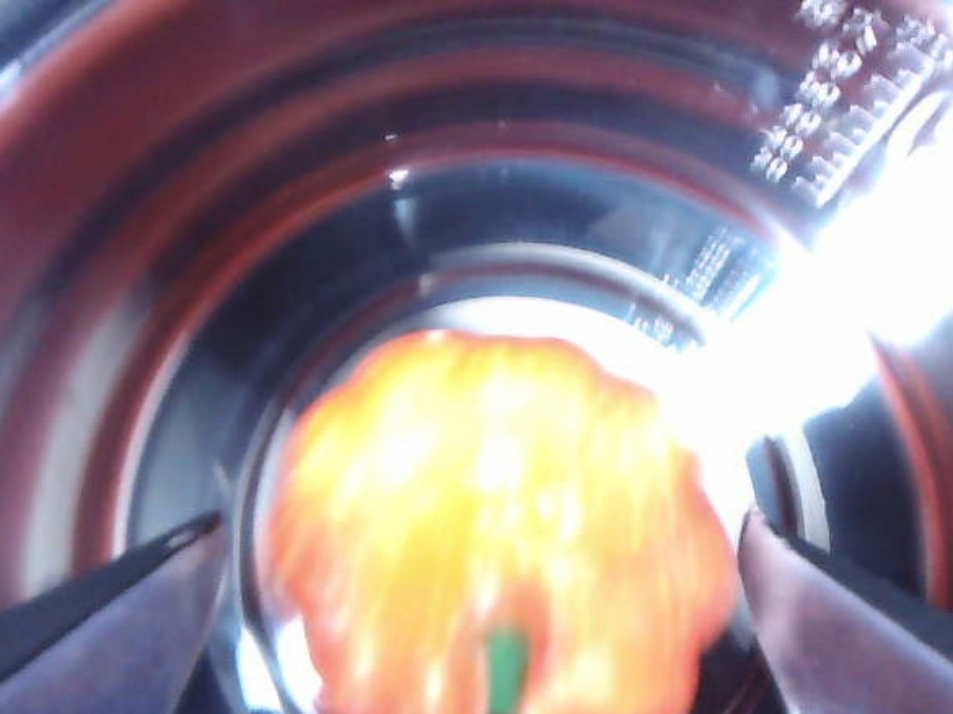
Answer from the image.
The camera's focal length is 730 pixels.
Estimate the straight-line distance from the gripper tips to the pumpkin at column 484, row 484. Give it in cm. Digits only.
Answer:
2.8
